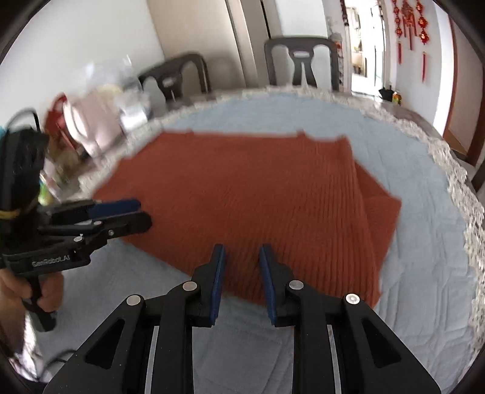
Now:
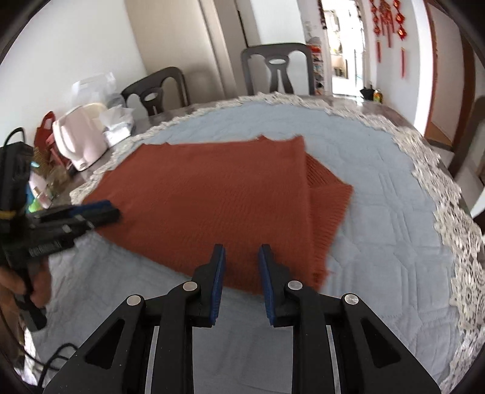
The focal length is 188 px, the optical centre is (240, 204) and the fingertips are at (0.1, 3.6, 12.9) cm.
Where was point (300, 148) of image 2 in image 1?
[347, 150]
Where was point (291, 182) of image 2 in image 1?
[340, 186]
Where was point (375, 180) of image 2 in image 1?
[416, 193]
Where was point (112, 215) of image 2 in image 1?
[128, 210]
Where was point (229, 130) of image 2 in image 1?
[259, 122]
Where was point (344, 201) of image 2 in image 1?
[394, 214]
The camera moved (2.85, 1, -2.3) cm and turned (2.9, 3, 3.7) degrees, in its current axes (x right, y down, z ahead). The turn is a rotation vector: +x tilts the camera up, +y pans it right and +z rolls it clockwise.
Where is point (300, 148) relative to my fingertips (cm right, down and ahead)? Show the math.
Same point in image 1: (347, 150)
Lens distortion: too large to triangulate
Estimated depth ≈ 19.0 cm
Right of the camera ≈ 6.5 cm
Down from the camera ≈ -6.0 cm
Offset = (right, down, depth) - fingertips = (6.5, -6.0, 19.0) - (0.1, 3.6, 12.9) = (6.4, -9.6, 6.1) cm
Between the fingers? no
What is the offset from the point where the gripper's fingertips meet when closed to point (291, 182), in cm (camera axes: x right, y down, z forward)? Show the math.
Same point in image 1: (340, 186)
Lens distortion: too large to triangulate
Estimated depth ≈ 15.8 cm
Right of the camera = (x - centre x) · depth / focal length = (291 - 240) · 15.8 / 188 = 4.3 cm
Down from the camera = (y - centre y) · depth / focal length = (182 - 204) · 15.8 / 188 = -1.8 cm
Offset = (right, down, depth) - fingertips = (4.3, -1.8, 15.8) - (0.1, 3.6, 12.9) = (4.2, -5.4, 2.9) cm
Between the fingers? no
